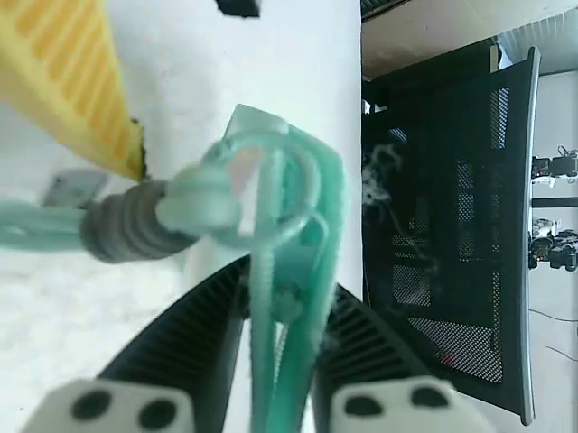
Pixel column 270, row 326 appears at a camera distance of 4.2 in.
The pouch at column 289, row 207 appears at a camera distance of 4.4 in.
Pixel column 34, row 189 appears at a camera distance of 8.6 in.
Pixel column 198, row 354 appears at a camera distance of 3.7 in.
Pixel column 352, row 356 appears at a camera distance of 3.7 in.
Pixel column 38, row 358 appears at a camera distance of 8.7 in.
